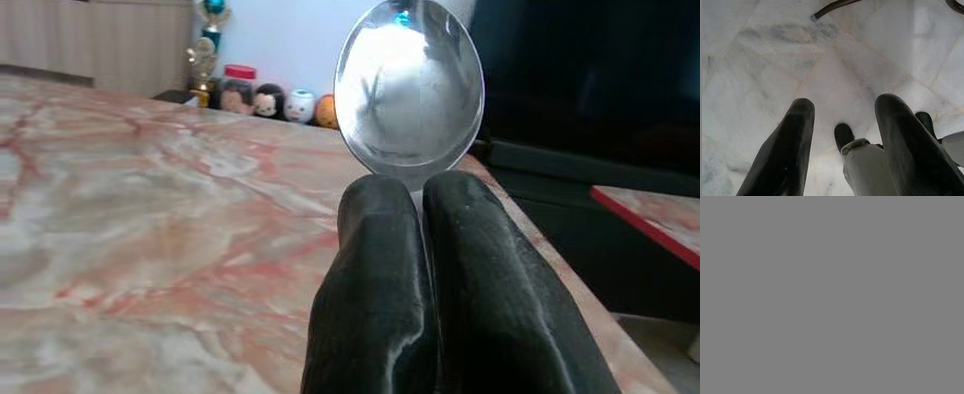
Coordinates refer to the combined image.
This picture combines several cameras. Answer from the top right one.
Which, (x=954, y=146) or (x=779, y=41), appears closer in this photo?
(x=954, y=146)

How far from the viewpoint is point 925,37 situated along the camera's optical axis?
643 mm

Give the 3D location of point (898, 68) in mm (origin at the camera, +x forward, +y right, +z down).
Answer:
(641, 244, -114)

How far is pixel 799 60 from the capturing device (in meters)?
0.64

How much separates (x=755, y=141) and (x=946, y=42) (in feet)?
2.75

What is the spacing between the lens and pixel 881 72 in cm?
64.1

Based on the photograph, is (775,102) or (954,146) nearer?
(954,146)

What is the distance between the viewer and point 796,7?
643mm

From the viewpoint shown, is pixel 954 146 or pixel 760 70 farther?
pixel 760 70

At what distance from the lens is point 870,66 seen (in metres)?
0.64

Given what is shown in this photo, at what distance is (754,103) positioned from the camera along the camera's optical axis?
2.125 feet

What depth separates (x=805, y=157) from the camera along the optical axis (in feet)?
0.23

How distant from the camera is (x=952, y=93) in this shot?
0.64m

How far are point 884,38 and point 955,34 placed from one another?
0.896 feet

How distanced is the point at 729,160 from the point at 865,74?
2.074 ft

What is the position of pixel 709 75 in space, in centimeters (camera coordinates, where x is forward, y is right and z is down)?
(64.8, -49.2, -8.9)

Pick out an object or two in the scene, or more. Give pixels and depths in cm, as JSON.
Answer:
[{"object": "pale tiled floor", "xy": [764, 61], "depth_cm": 64.6}]

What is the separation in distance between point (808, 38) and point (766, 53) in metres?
0.17
